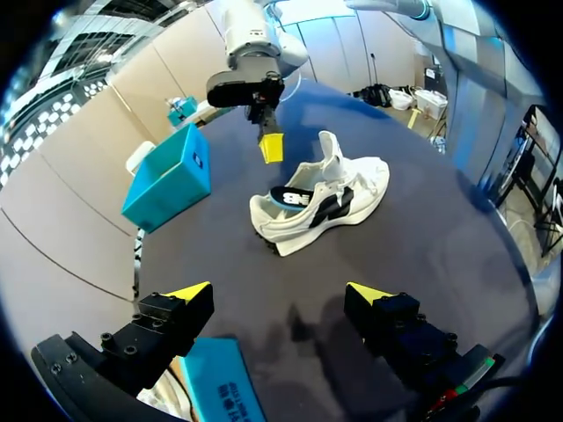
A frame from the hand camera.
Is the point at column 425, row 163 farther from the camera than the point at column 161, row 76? No
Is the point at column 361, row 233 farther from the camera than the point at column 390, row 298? Yes
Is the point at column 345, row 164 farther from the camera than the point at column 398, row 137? No
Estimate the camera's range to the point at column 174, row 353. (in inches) 1.9 inches
